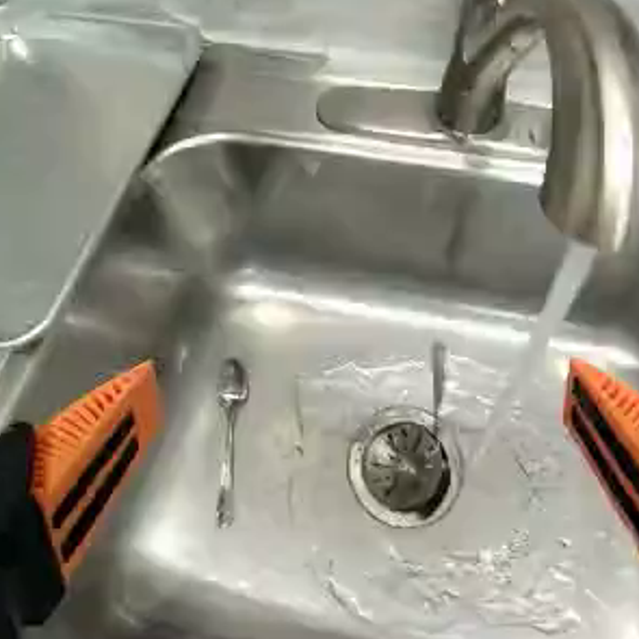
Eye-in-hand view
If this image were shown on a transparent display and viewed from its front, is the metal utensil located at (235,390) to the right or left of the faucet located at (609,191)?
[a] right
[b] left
b
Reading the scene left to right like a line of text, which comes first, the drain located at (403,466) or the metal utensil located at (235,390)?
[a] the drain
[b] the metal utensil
b
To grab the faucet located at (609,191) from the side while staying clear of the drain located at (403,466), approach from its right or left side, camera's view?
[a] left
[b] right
b
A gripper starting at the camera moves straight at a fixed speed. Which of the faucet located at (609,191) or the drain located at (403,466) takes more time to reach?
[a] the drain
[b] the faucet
a
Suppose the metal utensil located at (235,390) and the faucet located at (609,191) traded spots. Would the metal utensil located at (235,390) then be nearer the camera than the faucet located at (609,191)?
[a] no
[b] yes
b
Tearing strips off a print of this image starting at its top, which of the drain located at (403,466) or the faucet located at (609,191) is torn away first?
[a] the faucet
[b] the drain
a
